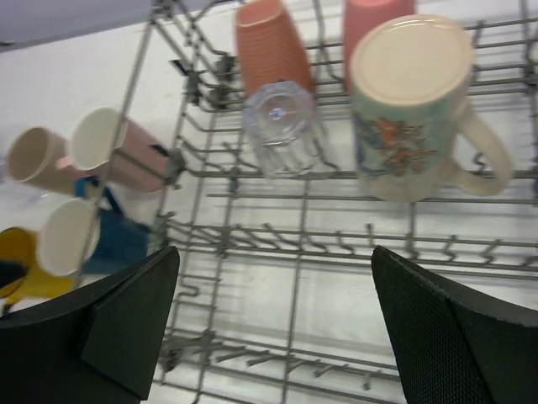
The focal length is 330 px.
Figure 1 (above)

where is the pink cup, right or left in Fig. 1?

Right

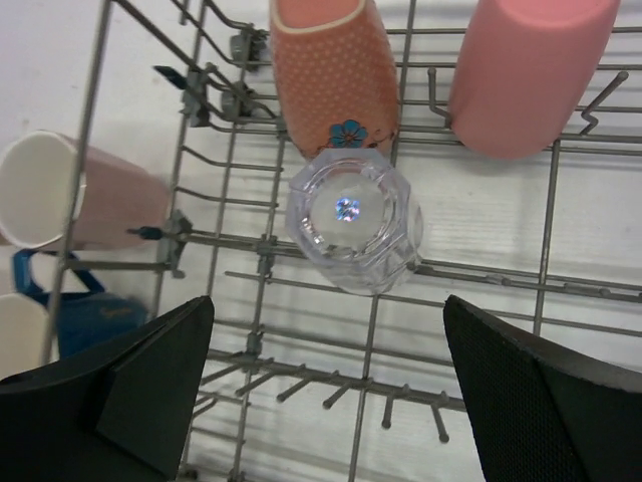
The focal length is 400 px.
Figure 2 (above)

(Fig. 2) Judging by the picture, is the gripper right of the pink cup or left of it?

Left

